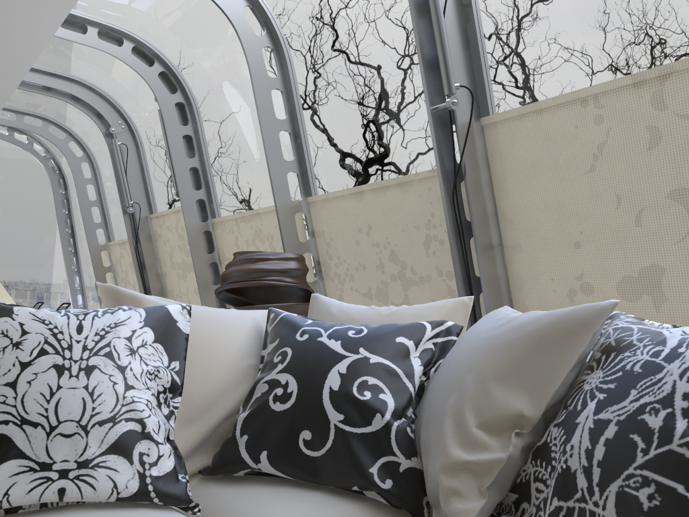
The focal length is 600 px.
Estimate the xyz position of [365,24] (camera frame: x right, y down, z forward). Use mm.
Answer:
(128, -1416, 3613)

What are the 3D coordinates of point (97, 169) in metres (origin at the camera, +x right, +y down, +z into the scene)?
(-3.26, -1.17, 7.86)

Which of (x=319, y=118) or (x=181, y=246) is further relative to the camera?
(x=181, y=246)

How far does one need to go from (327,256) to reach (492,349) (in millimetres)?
2995

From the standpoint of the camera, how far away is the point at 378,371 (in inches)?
58.1

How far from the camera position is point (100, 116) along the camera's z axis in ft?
21.2

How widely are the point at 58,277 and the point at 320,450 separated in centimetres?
912

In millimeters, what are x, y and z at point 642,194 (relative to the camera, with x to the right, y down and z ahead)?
(1244, -265, 2487)

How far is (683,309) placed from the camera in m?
2.45

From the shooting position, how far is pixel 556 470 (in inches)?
41.9

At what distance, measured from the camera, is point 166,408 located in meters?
1.41

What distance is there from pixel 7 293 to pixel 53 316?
891 cm

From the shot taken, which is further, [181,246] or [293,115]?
[181,246]

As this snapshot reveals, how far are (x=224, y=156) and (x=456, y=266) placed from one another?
2.90 meters

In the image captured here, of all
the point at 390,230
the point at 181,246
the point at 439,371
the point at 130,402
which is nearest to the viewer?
the point at 130,402

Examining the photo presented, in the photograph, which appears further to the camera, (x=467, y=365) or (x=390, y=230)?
(x=390, y=230)

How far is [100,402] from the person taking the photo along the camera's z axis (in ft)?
4.10

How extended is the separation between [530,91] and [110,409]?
2398 millimetres

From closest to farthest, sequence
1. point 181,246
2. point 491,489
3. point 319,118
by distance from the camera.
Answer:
1. point 491,489
2. point 319,118
3. point 181,246

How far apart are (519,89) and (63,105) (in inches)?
234

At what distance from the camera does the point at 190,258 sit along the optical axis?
6.03 m

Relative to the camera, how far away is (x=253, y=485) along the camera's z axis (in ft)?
4.62

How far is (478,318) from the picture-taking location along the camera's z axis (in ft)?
10.2
